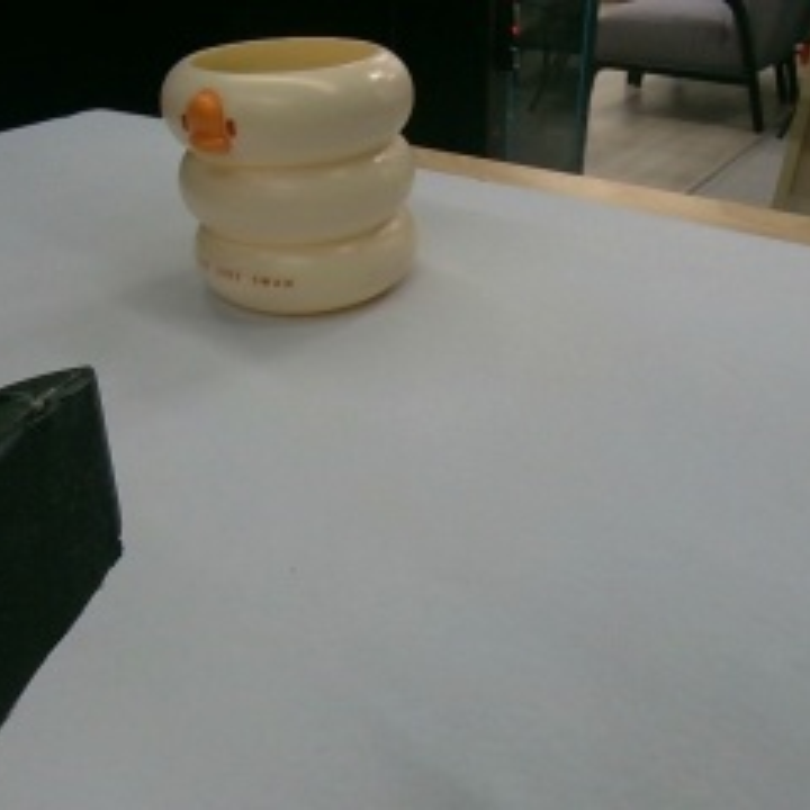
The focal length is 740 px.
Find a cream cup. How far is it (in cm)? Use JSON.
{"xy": [298, 99], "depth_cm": 27.0}
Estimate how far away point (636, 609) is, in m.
0.189
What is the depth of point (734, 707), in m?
0.166
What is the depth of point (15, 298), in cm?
34.8
